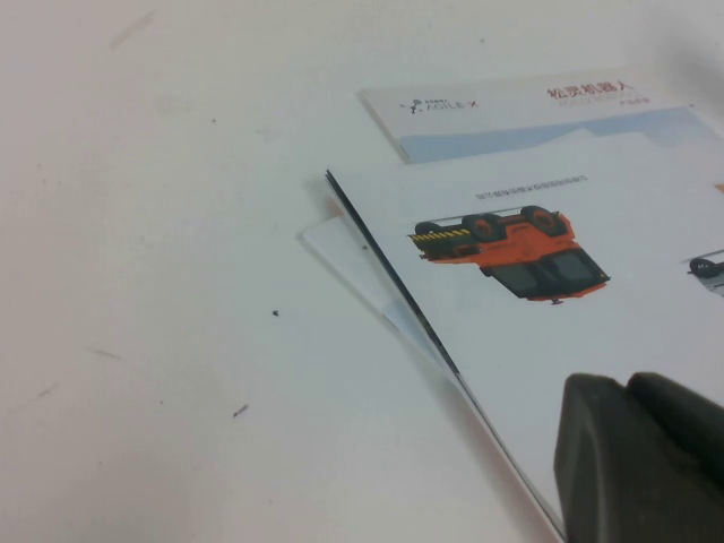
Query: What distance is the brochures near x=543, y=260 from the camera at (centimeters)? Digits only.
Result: 31.9
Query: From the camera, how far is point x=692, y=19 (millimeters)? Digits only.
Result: 567
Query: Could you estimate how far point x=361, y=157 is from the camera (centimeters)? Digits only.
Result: 35.6
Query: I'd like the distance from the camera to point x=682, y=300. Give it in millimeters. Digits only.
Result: 315
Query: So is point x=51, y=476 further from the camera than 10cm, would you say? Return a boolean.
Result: true
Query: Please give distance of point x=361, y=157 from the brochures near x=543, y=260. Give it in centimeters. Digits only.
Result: 10.7
